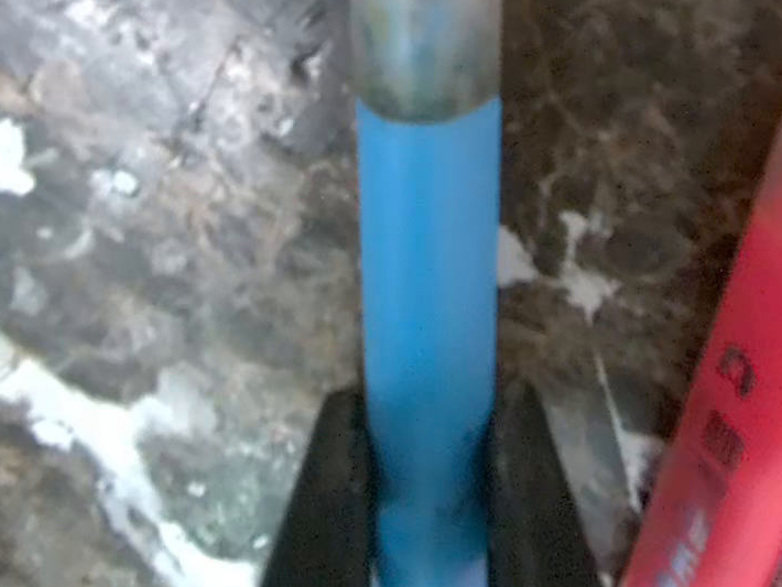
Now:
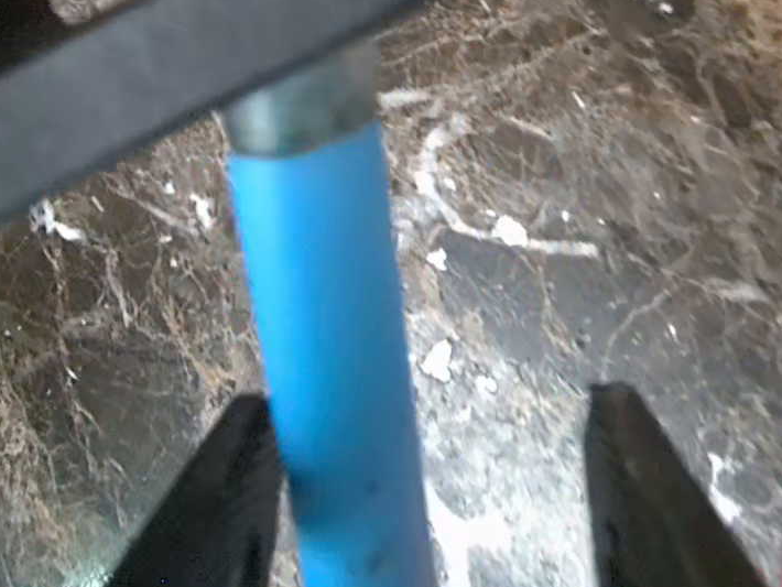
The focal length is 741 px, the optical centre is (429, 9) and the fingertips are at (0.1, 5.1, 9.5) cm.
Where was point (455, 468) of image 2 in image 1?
[82, 335]
